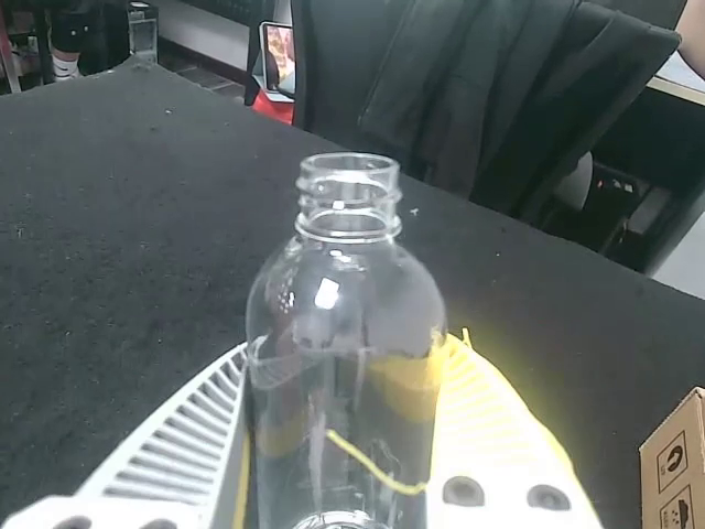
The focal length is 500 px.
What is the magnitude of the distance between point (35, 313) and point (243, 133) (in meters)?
0.288

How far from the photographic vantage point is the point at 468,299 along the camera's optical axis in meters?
0.373

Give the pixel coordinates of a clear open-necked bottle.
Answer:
(344,332)

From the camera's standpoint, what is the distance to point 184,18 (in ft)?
7.042

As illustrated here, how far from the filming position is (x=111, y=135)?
46.4 centimetres

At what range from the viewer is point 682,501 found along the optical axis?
0.247m

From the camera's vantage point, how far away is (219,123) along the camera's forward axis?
0.524 m

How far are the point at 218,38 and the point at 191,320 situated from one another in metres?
2.107

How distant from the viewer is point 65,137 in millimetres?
445

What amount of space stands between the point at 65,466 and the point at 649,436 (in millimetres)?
325

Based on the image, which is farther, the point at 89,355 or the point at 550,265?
the point at 550,265

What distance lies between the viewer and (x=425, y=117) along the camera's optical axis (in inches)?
23.89

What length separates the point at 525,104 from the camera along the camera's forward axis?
1.851 feet

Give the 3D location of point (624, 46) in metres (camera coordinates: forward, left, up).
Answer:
(0.504, -0.286, 0.212)

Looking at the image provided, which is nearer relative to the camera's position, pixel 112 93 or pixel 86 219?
pixel 86 219

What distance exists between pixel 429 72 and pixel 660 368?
14.66 inches

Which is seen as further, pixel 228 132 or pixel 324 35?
pixel 324 35

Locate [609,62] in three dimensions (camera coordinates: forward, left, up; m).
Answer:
(0.518, -0.279, 0.202)
